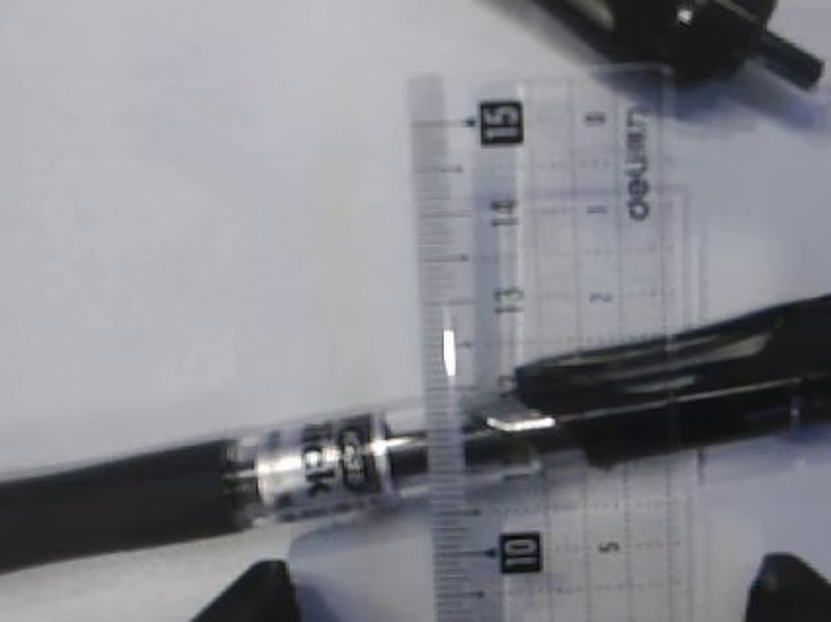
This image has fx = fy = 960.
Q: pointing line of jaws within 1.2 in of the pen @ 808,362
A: nope
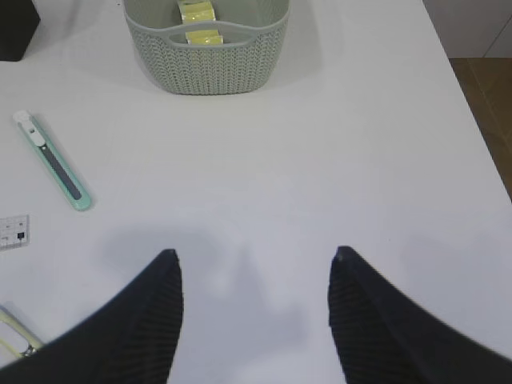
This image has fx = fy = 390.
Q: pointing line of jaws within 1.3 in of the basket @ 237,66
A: yep
